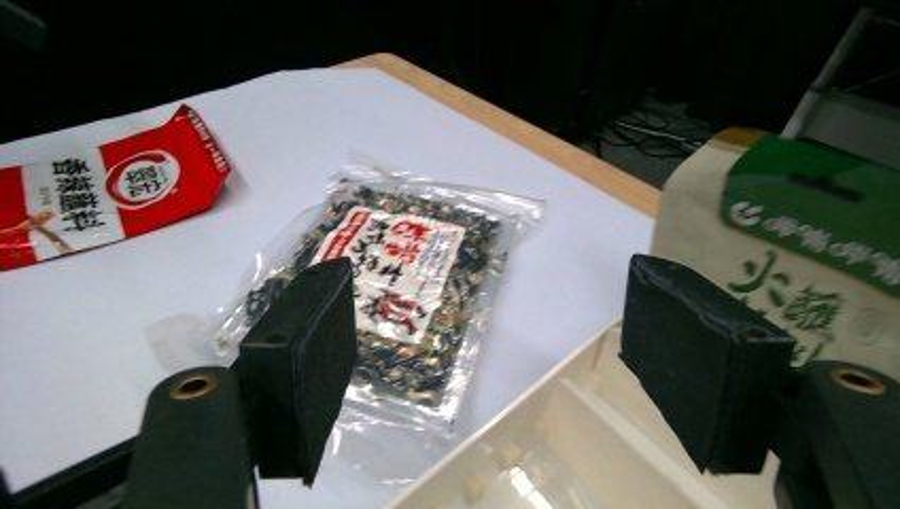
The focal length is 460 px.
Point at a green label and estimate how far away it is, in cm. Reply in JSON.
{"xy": [811, 198], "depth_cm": 18.1}
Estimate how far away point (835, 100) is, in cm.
130.8
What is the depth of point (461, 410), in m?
0.274
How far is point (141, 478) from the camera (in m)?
0.049
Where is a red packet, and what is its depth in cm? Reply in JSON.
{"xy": [83, 202], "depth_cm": 39.6}
